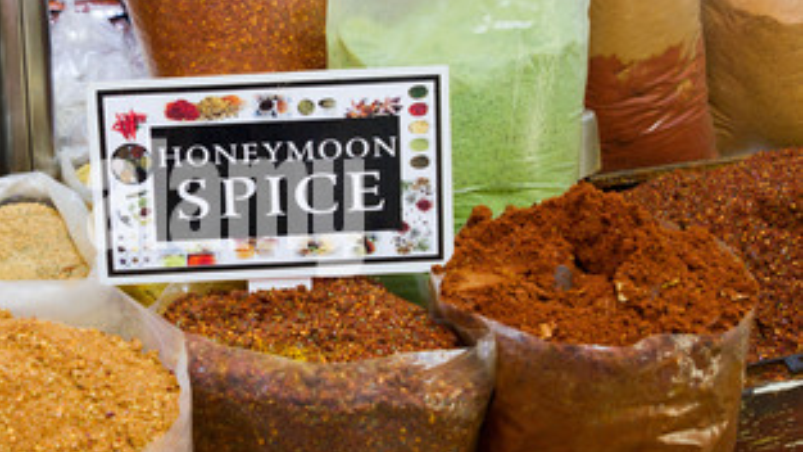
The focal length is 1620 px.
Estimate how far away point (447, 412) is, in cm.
135.3
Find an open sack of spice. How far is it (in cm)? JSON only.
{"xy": [24, 430], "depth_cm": 125.6}
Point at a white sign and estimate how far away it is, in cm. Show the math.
Location: (273, 175)
Opposite edges: (93, 183), (450, 165)
Size in pixels = sqrt((450 - 93)^2 + (183 - 165)^2) = 357 px
Actual size: about 32.9 cm
Distance from the camera = focal length * actual size / size in pixels = 1620 * 32.9 / 357 = 149.3 cm
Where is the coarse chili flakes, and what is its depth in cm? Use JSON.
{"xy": [329, 440], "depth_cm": 134.7}
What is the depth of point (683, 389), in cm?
136.2
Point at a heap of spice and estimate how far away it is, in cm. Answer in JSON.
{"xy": [599, 394], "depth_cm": 135.6}
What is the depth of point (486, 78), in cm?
160.4
